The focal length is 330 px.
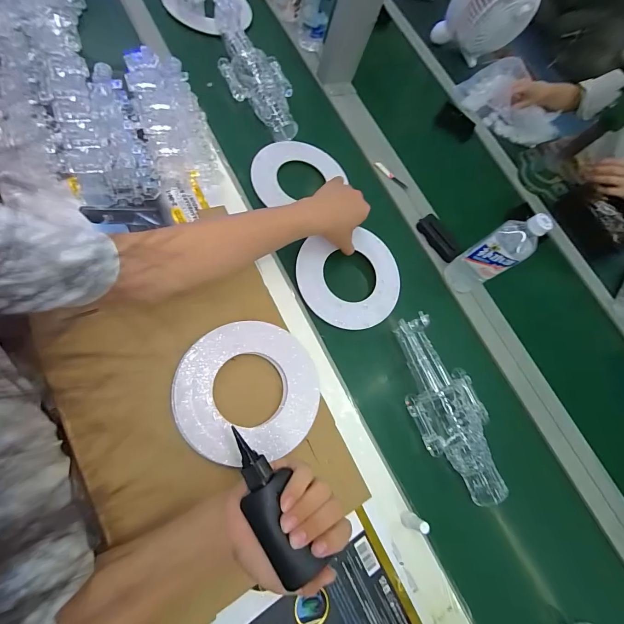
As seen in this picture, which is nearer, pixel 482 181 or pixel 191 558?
pixel 191 558

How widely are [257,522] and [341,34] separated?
0.937 m

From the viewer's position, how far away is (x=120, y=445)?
434 millimetres

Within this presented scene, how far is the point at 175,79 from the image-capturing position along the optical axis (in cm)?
56.9

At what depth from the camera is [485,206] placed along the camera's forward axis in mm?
884

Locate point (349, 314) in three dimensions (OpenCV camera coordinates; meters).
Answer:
(0.064, 0.005, 0.568)

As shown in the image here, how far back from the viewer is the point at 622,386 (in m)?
0.709

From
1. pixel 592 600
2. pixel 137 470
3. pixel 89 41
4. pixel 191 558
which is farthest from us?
pixel 89 41

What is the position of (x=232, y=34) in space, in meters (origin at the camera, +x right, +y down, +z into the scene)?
(-0.172, -0.598, 0.710)

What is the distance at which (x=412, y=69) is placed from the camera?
93.7 cm

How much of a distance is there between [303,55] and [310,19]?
0.071m

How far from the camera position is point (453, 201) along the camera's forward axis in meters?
0.952

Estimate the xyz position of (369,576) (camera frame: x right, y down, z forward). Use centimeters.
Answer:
(7.6, 35.1, 43.8)

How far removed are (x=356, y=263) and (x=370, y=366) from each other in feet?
0.603

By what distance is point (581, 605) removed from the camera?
502 millimetres

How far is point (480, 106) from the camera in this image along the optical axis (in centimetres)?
89.0

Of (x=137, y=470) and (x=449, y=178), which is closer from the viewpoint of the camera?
(x=137, y=470)

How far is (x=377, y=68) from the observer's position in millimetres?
977

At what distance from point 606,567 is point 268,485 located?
2.035 feet

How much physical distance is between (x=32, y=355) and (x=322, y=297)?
0.413 m

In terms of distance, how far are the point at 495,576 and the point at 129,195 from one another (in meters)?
0.837

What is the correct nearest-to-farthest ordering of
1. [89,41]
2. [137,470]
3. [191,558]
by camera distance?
[191,558], [137,470], [89,41]

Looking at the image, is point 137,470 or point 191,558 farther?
point 137,470
